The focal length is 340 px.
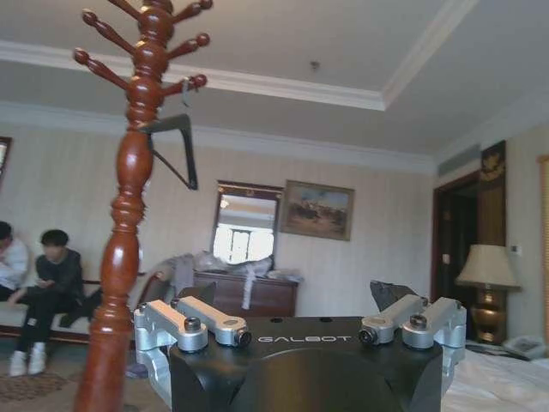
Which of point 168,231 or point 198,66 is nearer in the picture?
point 198,66

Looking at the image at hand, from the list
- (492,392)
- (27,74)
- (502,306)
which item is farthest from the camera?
(27,74)

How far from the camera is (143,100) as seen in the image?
30.24 inches

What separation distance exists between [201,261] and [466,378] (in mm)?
2411

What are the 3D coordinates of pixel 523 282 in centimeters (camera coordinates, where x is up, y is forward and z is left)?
(-54.1, 251.2, -185.2)

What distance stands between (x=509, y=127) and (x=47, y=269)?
13.382 feet

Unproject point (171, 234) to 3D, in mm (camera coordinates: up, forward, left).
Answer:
(-265, 3713, 1148)

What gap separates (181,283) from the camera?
3.121 meters

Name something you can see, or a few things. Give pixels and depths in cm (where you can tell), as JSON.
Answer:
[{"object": "black clothes hanger", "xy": [190, 154]}, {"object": "bench", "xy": [81, 325], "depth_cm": 280.3}]

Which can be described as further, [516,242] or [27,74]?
[27,74]

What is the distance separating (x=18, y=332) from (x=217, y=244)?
186.3cm

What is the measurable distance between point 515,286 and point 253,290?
2112 mm

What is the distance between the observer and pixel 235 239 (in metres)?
3.719

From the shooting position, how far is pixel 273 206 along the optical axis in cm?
382.0

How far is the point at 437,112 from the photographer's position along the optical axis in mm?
3041

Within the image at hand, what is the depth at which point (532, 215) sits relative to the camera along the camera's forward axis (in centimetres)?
250.8

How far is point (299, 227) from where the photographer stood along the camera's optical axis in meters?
3.835

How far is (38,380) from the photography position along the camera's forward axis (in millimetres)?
2415
